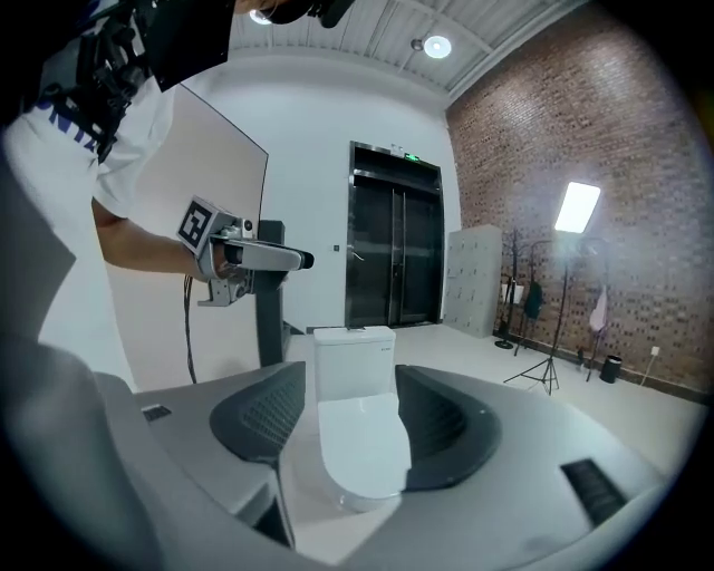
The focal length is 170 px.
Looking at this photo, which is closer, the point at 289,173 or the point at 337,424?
the point at 337,424

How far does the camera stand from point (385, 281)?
2.952 metres

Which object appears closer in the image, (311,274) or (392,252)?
(311,274)

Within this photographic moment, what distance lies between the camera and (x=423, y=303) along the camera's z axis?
3.218 metres

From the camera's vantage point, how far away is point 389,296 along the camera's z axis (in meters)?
2.981

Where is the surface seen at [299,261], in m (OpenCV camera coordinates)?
(-0.064, -0.026, 0.203)

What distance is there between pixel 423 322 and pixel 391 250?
5.230 feet

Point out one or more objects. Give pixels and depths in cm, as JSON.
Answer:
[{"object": "toilet", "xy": [358, 429], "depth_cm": 50.0}]

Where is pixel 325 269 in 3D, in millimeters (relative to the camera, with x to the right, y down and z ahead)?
(-393, -204, 2514)

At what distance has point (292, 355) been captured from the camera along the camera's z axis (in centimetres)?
183.6

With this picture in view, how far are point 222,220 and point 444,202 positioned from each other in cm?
379.4

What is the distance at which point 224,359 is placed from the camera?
0.758m

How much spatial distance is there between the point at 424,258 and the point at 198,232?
341.4 centimetres

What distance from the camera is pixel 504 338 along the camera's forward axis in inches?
77.99

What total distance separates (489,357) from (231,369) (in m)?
2.646

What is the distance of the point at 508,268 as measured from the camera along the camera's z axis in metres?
2.167

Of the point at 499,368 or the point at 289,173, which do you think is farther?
the point at 289,173

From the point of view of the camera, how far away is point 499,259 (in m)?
2.248
